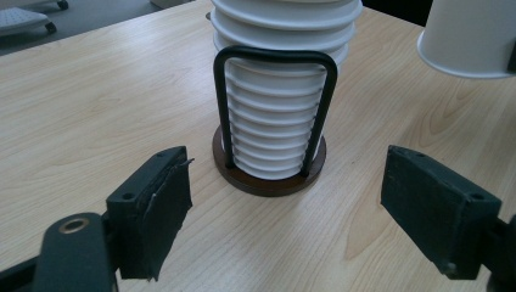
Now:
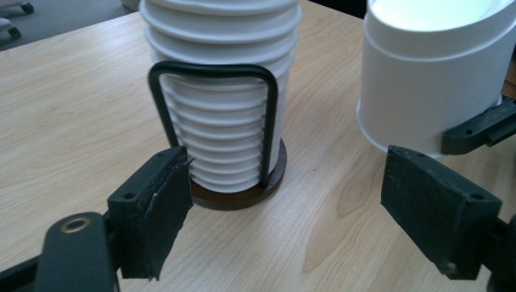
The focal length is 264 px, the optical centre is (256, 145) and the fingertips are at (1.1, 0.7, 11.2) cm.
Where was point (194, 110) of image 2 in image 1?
[251, 94]
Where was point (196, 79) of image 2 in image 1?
[259, 64]
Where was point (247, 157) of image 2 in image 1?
[294, 144]
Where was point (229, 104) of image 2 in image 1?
[287, 89]
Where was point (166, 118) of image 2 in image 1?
[223, 102]
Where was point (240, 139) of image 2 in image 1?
[291, 125]
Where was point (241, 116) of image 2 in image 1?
[296, 102]
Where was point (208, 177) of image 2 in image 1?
[253, 162]
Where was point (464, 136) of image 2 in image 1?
out of view
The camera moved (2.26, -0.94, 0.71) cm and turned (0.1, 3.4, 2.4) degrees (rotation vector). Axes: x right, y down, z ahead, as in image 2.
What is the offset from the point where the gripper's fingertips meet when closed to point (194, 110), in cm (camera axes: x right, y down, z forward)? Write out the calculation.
Same point in image 1: (251, 94)
Lens distortion: small
Corrected for the turn = (251, 94) rotated by (-0.1, -3.4, -2.4) degrees = (233, 95)
Parallax in x = 233 - 194 = 39 px
Pixels from centre = 233 - 256 = -23 px
Depth = (focal length · move right - pixels from centre · move ahead) / parallax = (264 · 2.26 - (-23) · 0.71) / 39 = (596.64 - (-16.33)) / 39 = 612.97 / 39 = 15.7 cm
Right of the camera = (x - centre x) · depth / focal length = (194 - 256) · 15.7 / 264 = -3.7 cm
Down from the camera = (y - centre y) · depth / focal length = (110 - 145) · 15.7 / 264 = -2.1 cm
From the fingertips = (right, down, depth) - fingertips = (-3.7, -2.1, 15.7) - (1.1, 0.7, 11.2) = (-4.8, -2.8, 4.5) cm
Between the fingers? no
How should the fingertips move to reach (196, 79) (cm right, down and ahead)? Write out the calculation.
Same point in image 1: (259, 64)
Lens distortion: small
Corrected for the turn = (259, 64) rotated by (-0.1, -3.4, -2.4) degrees = (240, 65)
Parallax in x = 240 - 196 = 44 px
Pixels from centre = 240 - 256 = -16 px
Depth = (focal length · move right - pixels from centre · move ahead) / parallax = (264 · 2.26 - (-16) · 0.71) / 44 = (596.64 - (-11.36)) / 44 = 608 / 44 = 13.8 cm
Right of the camera = (x - centre x) · depth / focal length = (196 - 256) · 13.8 / 264 = -3.1 cm
Down from the camera = (y - centre y) · depth / focal length = (79 - 145) · 13.8 / 264 = -3.5 cm
From the fingertips = (right, down, depth) - fingertips = (-3.1, -3.5, 13.8) - (1.1, 0.7, 11.2) = (-4.2, -4.2, 2.6) cm
Between the fingers? no
